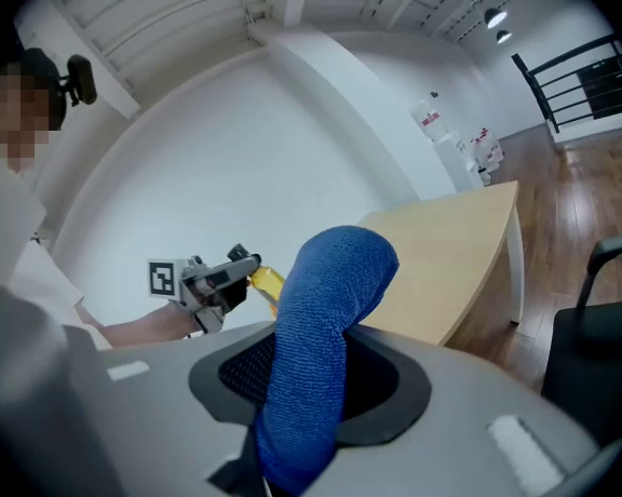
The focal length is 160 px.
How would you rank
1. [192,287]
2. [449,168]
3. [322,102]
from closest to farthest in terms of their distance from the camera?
1. [192,287]
2. [322,102]
3. [449,168]

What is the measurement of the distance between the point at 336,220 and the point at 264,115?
1032 millimetres

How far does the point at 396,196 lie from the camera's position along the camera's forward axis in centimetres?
127.3

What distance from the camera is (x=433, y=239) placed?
462 millimetres

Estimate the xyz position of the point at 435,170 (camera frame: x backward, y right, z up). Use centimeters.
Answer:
(-111.0, 106.9, 66.2)

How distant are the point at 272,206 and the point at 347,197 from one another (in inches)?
22.65

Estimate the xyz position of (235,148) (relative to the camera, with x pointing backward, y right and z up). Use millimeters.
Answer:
(-1018, -552, 731)

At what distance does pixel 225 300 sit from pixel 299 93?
165.7 centimetres

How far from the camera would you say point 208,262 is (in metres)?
1.029

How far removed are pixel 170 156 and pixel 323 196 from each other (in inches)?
48.86

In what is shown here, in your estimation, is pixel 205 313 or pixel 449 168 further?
pixel 449 168

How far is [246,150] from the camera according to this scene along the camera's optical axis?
3.402ft

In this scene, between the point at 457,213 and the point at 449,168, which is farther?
the point at 449,168

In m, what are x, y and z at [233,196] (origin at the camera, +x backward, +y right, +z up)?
(-1.041, -0.538, 0.363)

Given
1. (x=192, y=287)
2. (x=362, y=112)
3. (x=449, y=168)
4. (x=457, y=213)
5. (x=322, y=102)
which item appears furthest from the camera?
(x=449, y=168)

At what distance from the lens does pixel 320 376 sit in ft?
0.249

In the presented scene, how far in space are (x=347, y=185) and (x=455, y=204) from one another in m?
0.838

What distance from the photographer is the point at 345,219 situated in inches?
48.32

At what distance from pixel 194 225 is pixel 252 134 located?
79.2 cm

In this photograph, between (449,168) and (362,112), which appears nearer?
(362,112)

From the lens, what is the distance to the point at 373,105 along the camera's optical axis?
96.8 centimetres

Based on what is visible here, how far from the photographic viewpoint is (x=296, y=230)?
45.27 inches

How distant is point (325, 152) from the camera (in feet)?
3.824
